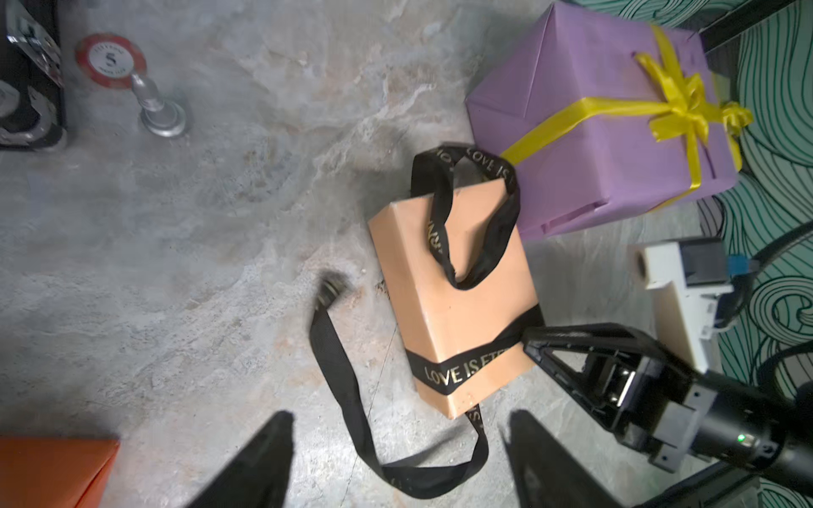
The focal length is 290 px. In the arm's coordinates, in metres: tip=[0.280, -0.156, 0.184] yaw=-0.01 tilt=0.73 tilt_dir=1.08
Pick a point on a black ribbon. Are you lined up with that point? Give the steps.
Black ribbon: at (444, 374)
Where the gripper would land if lowered vertically: (326, 351)
Error right in the image ≈ 0.082 m
Error up in the image ≈ -0.013 m
Image right, in the arm's axes = (cos(yaw), sin(yaw)) = (cos(-0.01), sin(-0.01)) = (1.000, -0.010)
Image up, in the arm's axes = (-sin(yaw), cos(yaw)) = (0.010, 1.000)
Move = error right · image right + error up · image up = 0.082 · (1.000, -0.010) + (-0.013) · (0.010, 1.000) = (0.082, -0.014) m
Target = tip + move = (0.280, -0.156) + (0.082, -0.014) = (0.362, -0.170) m
Distance to move = √(0.082² + (-0.014)²) = 0.083 m
Lined up (within 0.02 m)? 0.083 ≥ 0.02, so no
